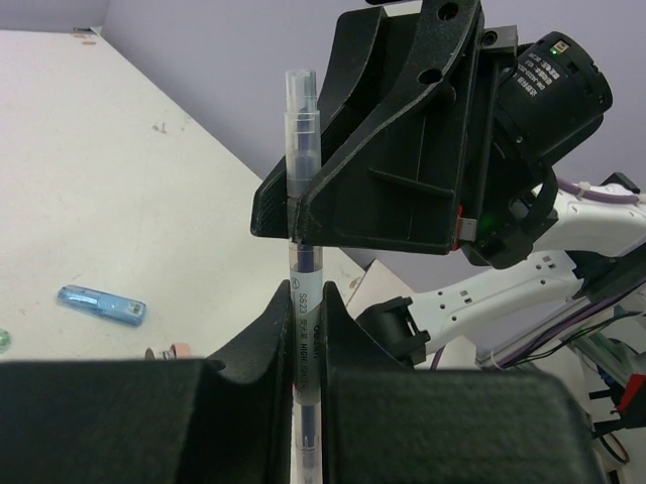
Checking: how far is the surface at (406, 80) from my camera right now? Answer in a sentence.
The surface at (406, 80) appears at a camera distance of 0.136 m.
distance camera the surface at (332, 184)
Answer in a sentence.
The range from the camera to the surface at (332, 184) is 0.105 m.
what depth is the surface at (611, 159) at
Answer in a sentence.
The distance between the lens and the surface at (611, 159) is 0.577 m.
I want to know how far the surface at (73, 337) is from the camera. Answer in a sentence.
The surface at (73, 337) sits 0.384 m from the camera.
Depth reading at the surface at (606, 376)? Answer in a sentence.
Along the camera's viewing axis, the surface at (606, 376) is 1.168 m out.
Need to know if the surface at (589, 367) is further from the camera than the surface at (183, 305).
Yes
